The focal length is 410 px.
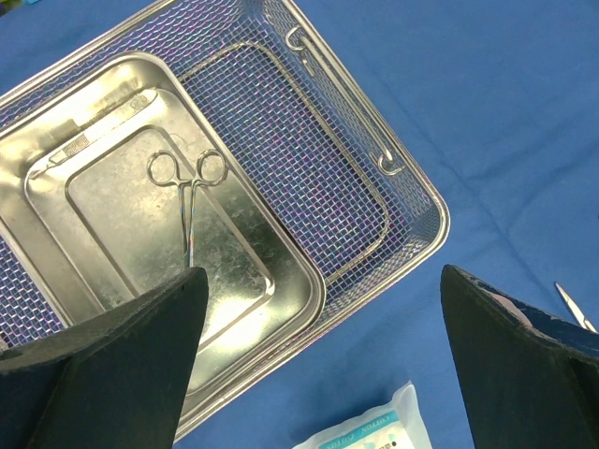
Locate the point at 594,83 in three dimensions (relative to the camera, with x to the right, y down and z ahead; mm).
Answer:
(263, -126, 340)

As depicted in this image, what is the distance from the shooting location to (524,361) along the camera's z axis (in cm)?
8.2

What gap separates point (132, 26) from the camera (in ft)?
0.939

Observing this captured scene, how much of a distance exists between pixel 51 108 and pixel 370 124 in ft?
0.746

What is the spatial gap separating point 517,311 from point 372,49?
1.009ft

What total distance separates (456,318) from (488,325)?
2.7 cm

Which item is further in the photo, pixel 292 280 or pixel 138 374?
pixel 292 280

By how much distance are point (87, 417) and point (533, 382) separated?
8.7cm

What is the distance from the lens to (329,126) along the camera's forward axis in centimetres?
33.8

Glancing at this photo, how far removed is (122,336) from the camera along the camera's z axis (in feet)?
0.294

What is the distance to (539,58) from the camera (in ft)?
1.129

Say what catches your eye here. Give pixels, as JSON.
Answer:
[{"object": "wire-mesh basket", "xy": [327, 159]}, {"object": "ring-handled forceps", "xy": [189, 201]}]

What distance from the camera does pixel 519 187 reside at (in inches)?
13.03

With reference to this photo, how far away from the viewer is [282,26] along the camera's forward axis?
1.032ft

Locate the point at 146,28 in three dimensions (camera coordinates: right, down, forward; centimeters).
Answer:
(-10.8, -13.9, 29.3)

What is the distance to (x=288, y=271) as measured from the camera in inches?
12.75

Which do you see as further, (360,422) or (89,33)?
(89,33)

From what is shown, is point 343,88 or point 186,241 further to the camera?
point 186,241
